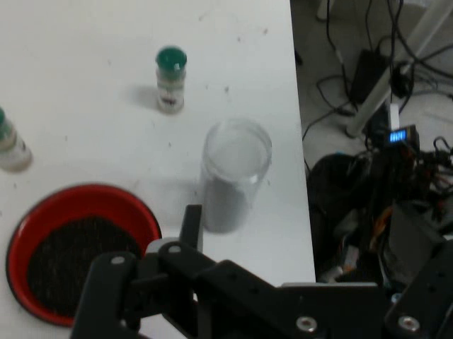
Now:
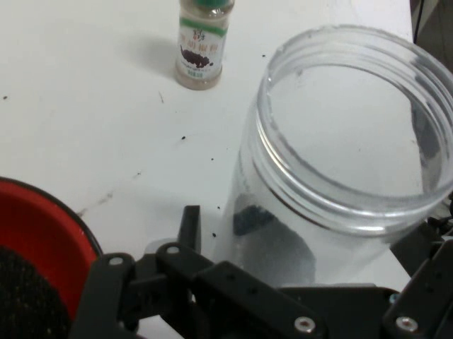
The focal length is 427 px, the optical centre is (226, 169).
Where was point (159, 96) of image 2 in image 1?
[151, 122]
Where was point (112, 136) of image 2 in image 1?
[132, 150]
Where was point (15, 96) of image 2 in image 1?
[73, 136]
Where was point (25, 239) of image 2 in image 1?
[108, 210]
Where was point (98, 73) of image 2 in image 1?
[114, 114]
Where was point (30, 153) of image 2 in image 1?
[91, 167]
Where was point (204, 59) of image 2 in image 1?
[174, 101]
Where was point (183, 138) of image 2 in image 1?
[169, 144]
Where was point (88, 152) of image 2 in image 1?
[121, 161]
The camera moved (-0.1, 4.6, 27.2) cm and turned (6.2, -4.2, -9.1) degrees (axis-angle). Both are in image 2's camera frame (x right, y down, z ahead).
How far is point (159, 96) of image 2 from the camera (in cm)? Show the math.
In image 1: (151, 122)
Lens distortion: small
Corrected for the turn = (151, 122) rotated by (-6.2, 4.2, 9.1) degrees = (188, 160)
Disparity in y = 160 - 96 = 64 px
Pixels from centre = 160 - 169 = -9 px
Depth = (focal length * move down - pixels from centre * move ahead) / disparity = (427 * 4.6 - (-9) * 27.2) / 64 = (1964.2 - (-244.8)) / 64 = 2209 / 64 = 34.5 cm
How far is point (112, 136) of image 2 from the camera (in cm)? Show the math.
In image 1: (132, 150)
Lens distortion: small
Corrected for the turn = (132, 150) rotated by (-6.2, 4.2, 9.1) degrees = (165, 184)
Disparity in x = 165 - 112 = 53 px
Pixels from centre = 165 - 226 = -61 px
Depth = (focal length * move right - pixels from centre * move ahead) / disparity = (427 * (-0.1) - (-61) * 27.2) / 53 = (-42.7 - (-1659.2)) / 53 = 1616.5 / 53 = 30.5 cm
